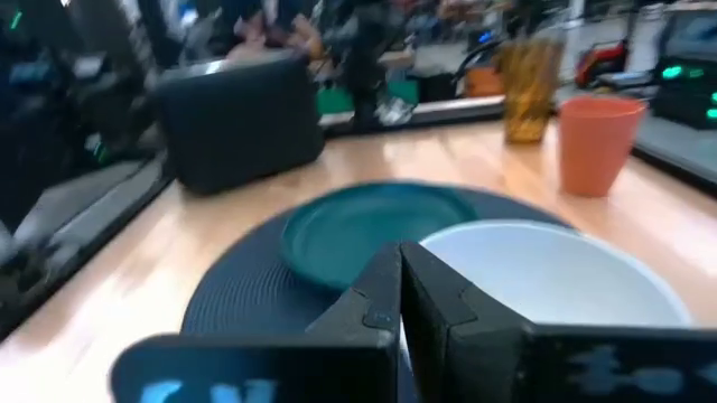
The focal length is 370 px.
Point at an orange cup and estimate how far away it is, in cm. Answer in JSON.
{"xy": [598, 118], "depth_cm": 37.6}
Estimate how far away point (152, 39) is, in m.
0.64
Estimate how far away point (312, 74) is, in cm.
58.8
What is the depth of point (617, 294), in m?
0.23
